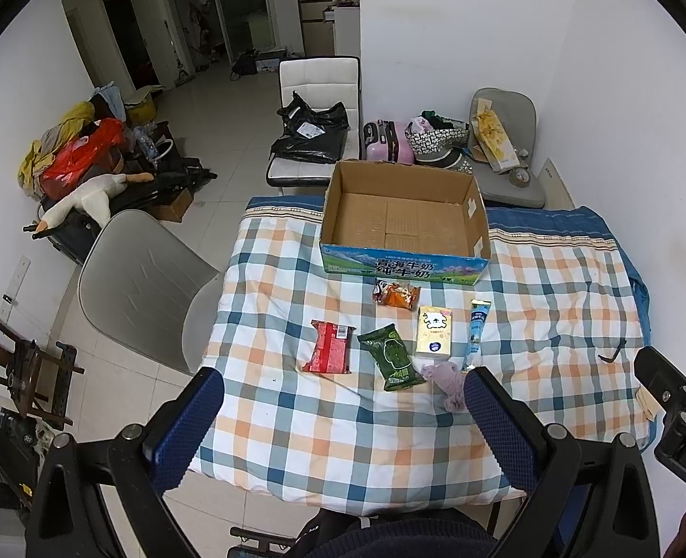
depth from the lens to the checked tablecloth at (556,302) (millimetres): 551
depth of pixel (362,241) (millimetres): 659
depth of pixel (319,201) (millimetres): 737
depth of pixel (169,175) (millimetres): 1596
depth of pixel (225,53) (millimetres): 3477
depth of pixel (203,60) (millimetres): 3444
